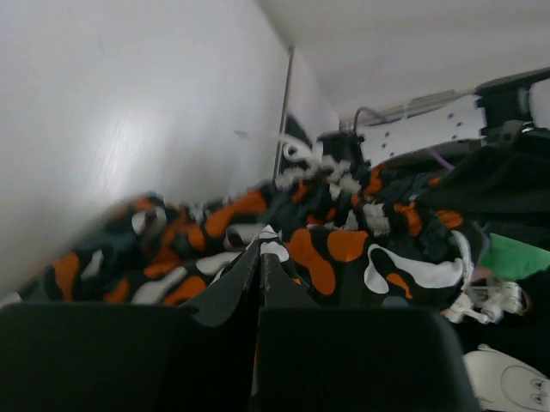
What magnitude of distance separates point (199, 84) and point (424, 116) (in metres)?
0.362

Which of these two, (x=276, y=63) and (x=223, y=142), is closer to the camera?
(x=223, y=142)

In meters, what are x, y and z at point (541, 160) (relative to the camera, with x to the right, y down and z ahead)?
(0.174, -0.031, 0.216)

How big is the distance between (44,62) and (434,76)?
79.3 cm

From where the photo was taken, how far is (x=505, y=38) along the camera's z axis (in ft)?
2.263

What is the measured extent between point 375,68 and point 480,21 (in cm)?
21.7

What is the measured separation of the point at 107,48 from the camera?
0.345 m

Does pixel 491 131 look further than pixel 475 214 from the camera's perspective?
Yes

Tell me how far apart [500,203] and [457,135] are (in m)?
0.374

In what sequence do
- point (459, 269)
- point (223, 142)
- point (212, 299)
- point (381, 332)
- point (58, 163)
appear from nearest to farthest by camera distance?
1. point (381, 332)
2. point (212, 299)
3. point (459, 269)
4. point (58, 163)
5. point (223, 142)

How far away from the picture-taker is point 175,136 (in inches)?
16.31

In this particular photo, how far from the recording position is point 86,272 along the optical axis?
0.267m

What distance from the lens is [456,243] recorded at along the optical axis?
0.201m

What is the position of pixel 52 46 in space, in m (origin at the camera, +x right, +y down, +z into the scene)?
(-0.195, -0.142, 0.297)

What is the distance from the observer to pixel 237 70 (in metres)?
0.551

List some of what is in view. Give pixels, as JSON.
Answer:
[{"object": "cloth", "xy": [344, 250]}]

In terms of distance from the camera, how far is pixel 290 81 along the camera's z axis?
2.316ft

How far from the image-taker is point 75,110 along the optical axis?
309 millimetres
